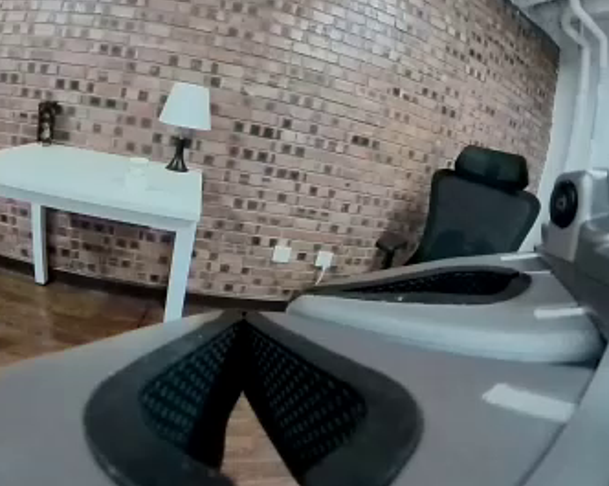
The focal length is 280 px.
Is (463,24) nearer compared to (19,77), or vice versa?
(19,77)

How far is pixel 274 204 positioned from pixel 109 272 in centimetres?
94.7

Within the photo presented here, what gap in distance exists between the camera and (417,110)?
1458 mm

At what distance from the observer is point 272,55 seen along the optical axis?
1.07 meters

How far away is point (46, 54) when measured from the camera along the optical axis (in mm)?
693

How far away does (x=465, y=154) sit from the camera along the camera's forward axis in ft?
4.24

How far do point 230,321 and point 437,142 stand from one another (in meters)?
1.82

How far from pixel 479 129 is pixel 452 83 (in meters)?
0.40

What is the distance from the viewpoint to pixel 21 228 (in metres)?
0.97

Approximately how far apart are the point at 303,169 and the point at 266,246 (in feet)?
1.46

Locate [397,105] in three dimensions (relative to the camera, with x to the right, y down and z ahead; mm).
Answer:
(535, -722, 1399)

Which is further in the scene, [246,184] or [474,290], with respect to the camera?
[246,184]

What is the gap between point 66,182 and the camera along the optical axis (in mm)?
573

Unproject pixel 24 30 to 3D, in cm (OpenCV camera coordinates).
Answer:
(-123.1, -91.6, 59.2)

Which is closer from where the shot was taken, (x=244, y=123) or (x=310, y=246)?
(x=244, y=123)

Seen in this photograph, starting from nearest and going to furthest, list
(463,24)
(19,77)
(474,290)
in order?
(474,290)
(19,77)
(463,24)

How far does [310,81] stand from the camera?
3.891ft

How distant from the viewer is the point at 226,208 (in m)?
1.30

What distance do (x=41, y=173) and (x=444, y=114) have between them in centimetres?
199.5

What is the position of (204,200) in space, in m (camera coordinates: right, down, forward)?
(-0.473, -0.193, 1.250)

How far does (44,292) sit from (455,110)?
2.57 m

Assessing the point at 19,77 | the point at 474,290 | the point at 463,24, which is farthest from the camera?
the point at 463,24

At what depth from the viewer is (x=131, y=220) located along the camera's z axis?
644mm
